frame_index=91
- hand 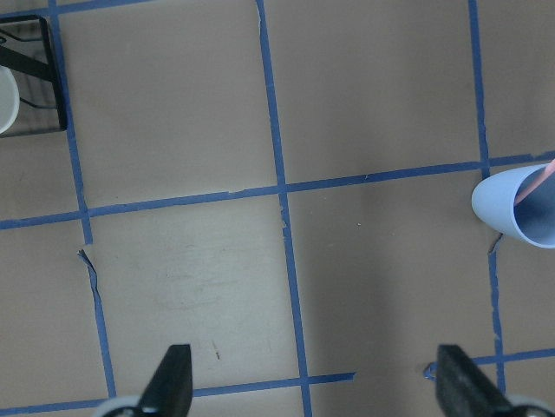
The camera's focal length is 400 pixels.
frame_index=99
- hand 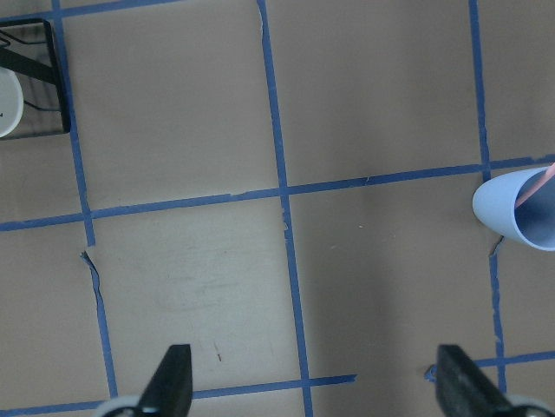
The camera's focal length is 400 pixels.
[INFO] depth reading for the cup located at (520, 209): 47.2 cm
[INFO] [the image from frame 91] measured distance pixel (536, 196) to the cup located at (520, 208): 2.4 cm
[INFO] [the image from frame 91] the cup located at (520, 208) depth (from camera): 46.8 cm
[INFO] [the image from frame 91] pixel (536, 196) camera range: 44.9 cm
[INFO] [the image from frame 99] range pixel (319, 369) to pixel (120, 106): 40.2 cm
